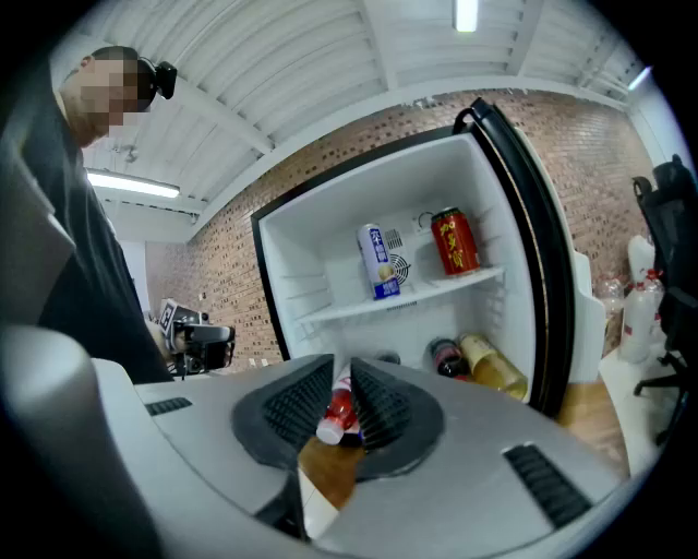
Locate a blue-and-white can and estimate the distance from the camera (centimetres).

[377, 259], 32 cm

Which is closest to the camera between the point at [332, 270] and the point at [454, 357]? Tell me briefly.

That would be the point at [454, 357].

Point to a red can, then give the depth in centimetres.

[455, 240], 25 cm

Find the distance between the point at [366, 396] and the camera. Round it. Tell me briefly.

Somewhere near 9 cm.

